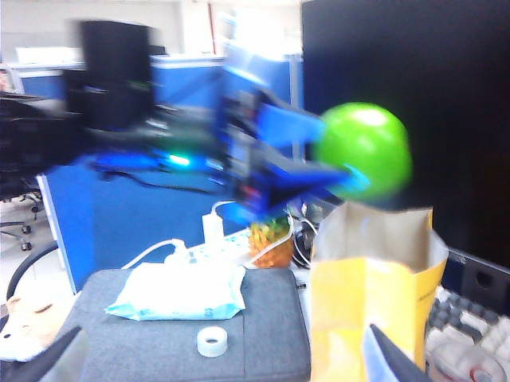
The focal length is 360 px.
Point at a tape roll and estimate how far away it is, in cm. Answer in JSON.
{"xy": [211, 340], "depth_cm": 57.5}
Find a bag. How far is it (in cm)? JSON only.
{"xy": [371, 294], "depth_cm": 29.6}
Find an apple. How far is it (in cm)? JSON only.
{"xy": [362, 150], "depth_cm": 29.1}
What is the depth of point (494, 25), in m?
0.393
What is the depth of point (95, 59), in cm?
25.9
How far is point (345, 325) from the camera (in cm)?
31.3
